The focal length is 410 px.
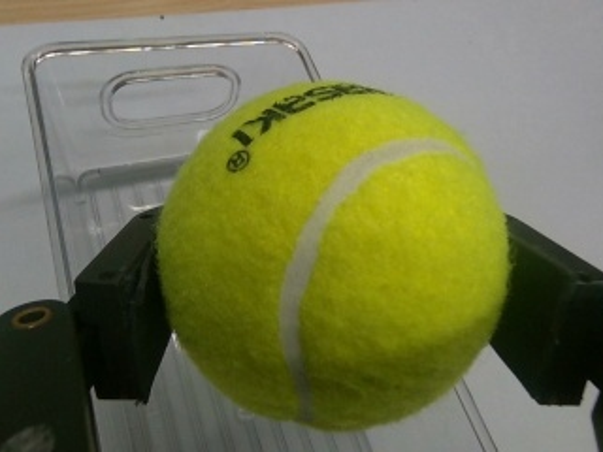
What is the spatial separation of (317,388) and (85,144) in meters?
0.18

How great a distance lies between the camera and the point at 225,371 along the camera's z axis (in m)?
0.07

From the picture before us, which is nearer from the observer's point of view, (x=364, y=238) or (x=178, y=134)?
(x=364, y=238)

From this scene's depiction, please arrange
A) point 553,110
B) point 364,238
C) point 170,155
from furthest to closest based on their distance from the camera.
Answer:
point 553,110 > point 170,155 > point 364,238

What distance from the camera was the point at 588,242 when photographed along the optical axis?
10.74 inches

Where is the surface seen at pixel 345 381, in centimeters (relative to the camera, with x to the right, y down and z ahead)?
(0.7, 2.4, 6.4)

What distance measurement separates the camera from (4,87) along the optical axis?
20.7 cm

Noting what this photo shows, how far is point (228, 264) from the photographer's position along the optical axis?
2.48 inches

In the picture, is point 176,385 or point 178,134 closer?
point 176,385

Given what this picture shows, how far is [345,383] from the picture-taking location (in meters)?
0.06

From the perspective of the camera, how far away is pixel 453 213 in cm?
6.4

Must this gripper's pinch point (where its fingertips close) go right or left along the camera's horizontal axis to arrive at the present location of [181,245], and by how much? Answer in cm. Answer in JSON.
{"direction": "left", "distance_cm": 2.3}

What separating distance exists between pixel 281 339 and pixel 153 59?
0.430 ft

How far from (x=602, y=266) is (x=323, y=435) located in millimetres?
210

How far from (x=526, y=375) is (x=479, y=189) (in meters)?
0.04

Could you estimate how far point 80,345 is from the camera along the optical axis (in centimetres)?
6.8

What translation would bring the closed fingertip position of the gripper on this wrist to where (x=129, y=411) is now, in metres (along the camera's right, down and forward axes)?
(-0.074, 0.074, 0.051)

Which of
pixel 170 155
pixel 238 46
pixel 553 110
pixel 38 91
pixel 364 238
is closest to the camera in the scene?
pixel 364 238

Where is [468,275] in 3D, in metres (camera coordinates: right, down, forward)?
(0.026, 0.008, 0.065)

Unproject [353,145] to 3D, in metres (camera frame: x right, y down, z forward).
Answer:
(0.008, -0.012, 0.062)

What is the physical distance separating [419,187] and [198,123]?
0.18m

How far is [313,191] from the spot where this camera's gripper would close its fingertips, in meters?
0.05

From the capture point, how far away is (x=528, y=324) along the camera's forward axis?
8.4 cm

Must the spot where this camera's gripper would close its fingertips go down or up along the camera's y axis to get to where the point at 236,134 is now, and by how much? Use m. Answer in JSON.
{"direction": "up", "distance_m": 0.017}

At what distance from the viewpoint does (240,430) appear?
0.564 feet

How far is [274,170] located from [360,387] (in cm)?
3.6

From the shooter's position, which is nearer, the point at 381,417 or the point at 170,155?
the point at 381,417
